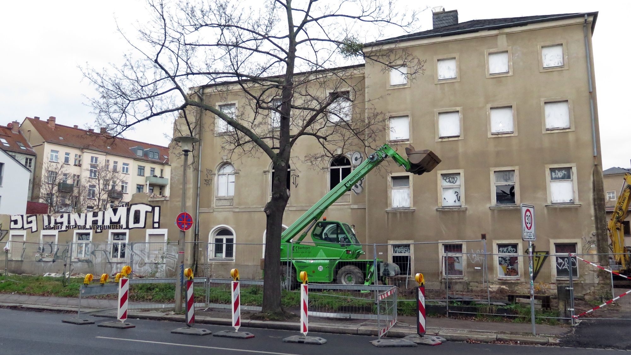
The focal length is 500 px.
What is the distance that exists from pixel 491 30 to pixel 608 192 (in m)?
46.1

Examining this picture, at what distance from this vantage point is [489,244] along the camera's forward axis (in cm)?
2023

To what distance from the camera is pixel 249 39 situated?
44.2ft

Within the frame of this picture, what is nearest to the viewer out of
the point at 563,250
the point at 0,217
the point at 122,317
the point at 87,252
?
the point at 122,317

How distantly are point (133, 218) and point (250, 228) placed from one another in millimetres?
7001

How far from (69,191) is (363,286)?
56601 millimetres

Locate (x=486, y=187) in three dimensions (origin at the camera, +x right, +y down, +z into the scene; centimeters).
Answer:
(708, 42, 2059)

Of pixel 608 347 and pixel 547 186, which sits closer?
pixel 608 347

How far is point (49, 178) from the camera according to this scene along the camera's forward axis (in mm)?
55906

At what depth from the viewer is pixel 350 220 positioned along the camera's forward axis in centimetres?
2302

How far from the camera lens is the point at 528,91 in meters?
20.6

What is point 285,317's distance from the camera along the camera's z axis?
12.7m

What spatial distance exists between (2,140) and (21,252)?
137ft

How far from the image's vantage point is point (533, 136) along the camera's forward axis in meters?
20.3

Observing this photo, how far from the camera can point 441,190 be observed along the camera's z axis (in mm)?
21266

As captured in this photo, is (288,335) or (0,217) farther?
(0,217)

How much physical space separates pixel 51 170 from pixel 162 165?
788 inches

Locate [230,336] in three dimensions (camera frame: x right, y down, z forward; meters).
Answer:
(-1.81, 3.37, 10.56)

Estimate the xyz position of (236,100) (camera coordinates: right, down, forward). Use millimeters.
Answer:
(-4149, -4000, 26000)

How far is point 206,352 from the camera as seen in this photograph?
878 cm

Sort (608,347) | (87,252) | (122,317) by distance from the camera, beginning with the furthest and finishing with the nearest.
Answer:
(87,252) → (122,317) → (608,347)

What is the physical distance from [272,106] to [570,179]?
12.8 metres

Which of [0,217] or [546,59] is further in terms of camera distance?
[0,217]
